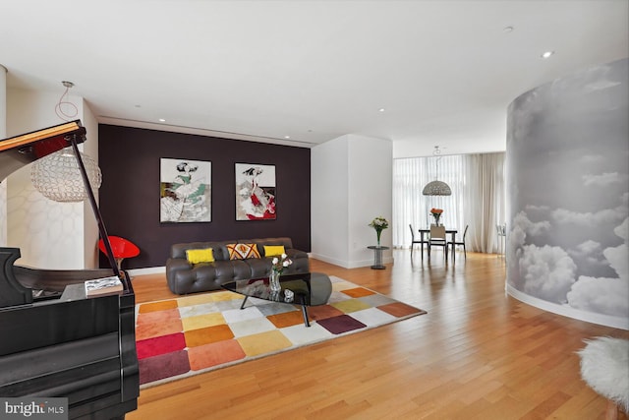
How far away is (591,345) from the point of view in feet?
5.79

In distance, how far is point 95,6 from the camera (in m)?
2.22

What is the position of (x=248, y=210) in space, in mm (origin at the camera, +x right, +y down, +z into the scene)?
(-1588, 24, 6660)

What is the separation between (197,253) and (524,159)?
212 inches

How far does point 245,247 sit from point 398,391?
3866 mm

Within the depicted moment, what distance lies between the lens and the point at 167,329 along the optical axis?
312 centimetres

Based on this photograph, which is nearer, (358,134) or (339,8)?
(339,8)

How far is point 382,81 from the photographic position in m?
3.59

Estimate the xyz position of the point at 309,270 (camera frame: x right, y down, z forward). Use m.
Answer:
(-0.11, 1.25, 5.71)

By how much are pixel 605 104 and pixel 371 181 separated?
3989mm

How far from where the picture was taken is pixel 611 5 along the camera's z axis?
221 centimetres

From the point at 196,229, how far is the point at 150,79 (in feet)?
11.1

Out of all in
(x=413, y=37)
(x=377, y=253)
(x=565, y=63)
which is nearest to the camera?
(x=413, y=37)

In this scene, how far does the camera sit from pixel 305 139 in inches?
264

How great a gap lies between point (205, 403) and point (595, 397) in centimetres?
280

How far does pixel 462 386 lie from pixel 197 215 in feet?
18.2

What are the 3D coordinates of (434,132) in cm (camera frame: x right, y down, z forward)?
(263, -169, 607)

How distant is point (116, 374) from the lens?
124 centimetres

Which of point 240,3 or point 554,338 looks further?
point 554,338

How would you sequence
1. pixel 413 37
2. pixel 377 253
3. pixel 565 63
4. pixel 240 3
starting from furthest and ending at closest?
1. pixel 377 253
2. pixel 565 63
3. pixel 413 37
4. pixel 240 3

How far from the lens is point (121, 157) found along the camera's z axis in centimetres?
551

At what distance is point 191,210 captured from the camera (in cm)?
604

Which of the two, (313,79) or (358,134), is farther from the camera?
(358,134)
